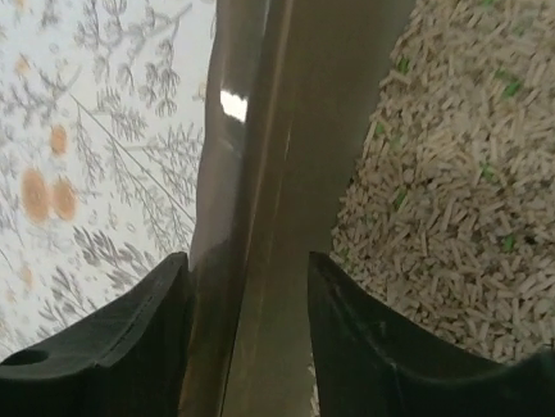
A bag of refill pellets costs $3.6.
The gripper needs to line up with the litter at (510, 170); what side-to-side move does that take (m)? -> right: 0.073 meters
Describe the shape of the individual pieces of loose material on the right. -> They are short, thin rods.
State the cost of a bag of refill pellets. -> $3.6
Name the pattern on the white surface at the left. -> Grey leafy sprigs with orange spots
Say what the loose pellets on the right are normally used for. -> Lining a pet's litter box
